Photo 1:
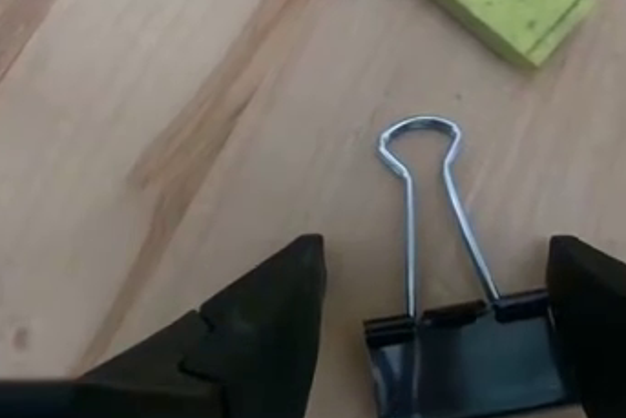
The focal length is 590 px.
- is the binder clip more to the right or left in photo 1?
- Right.
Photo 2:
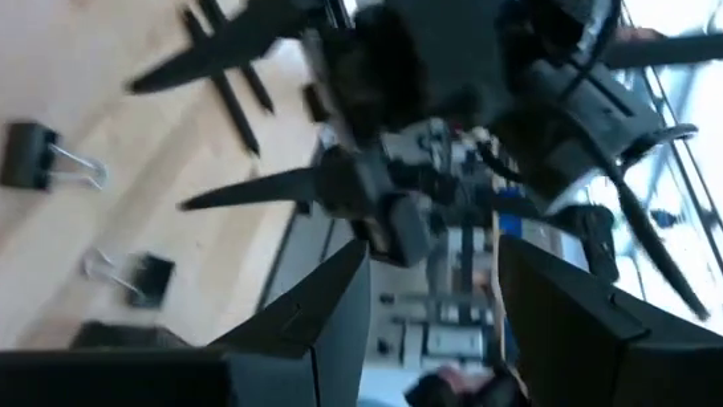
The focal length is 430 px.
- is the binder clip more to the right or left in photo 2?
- Left.
